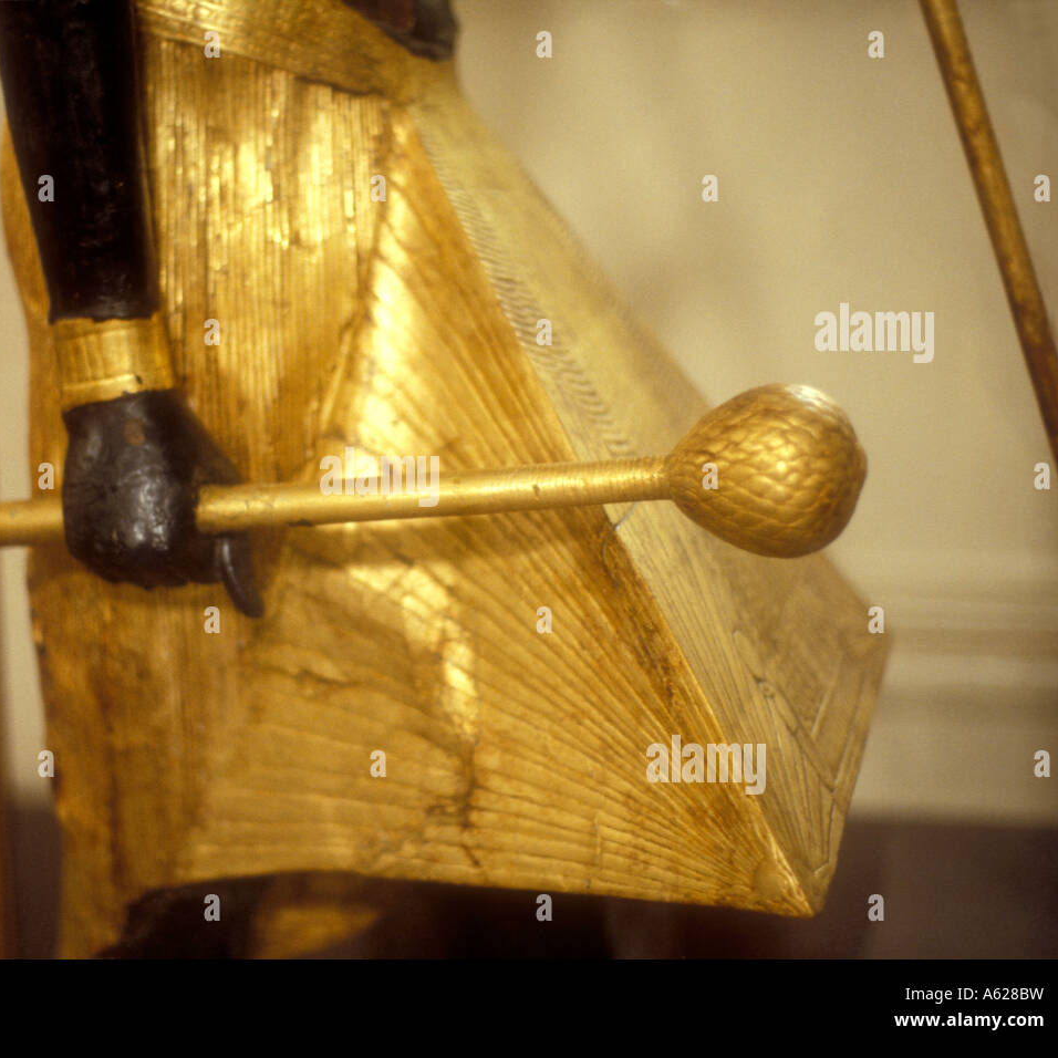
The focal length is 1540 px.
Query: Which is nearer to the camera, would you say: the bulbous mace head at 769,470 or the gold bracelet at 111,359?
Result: The bulbous mace head.
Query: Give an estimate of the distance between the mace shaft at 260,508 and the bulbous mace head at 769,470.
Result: About 0.304 meters.
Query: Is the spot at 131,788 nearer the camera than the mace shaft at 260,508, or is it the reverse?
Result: The mace shaft at 260,508.
